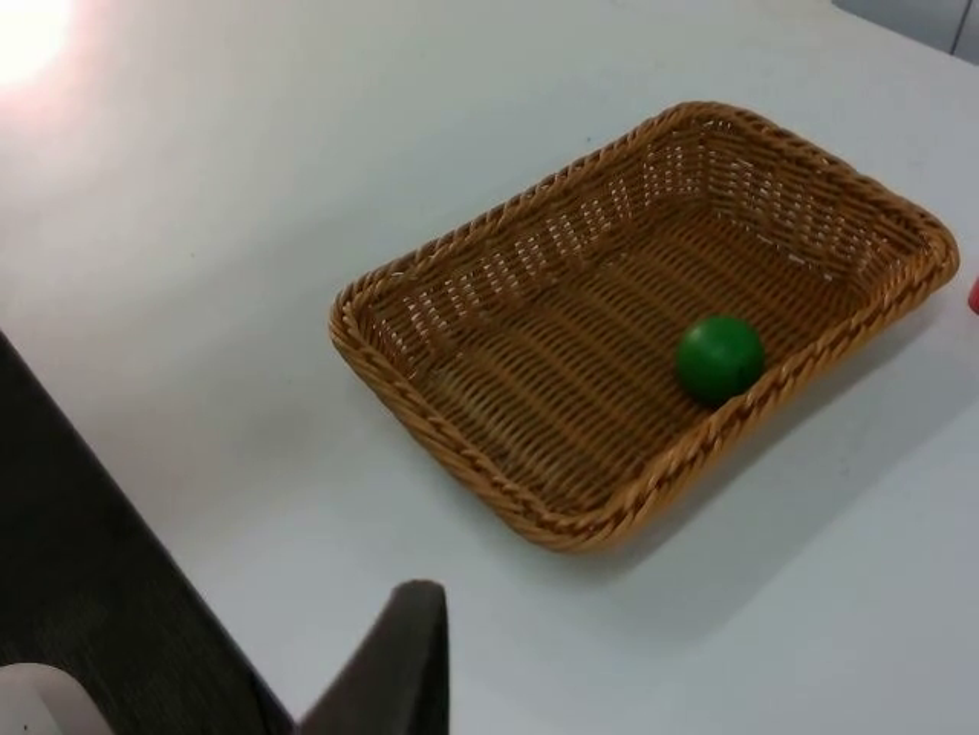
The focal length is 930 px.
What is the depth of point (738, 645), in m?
0.411
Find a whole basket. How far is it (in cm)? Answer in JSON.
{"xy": [643, 314], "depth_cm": 53.8}
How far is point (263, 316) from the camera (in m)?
0.556
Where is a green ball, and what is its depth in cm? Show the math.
Location: (719, 357)
Endpoints: (678, 381), (757, 336)
Span in the image = √((757 - 678)² + (381 - 336)²) = 91 px
Real span ≈ 4.5 cm
Depth = focal length · real span / span in the image = 930 · 4.5 / 91 = 46.0 cm
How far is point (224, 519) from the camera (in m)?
0.462
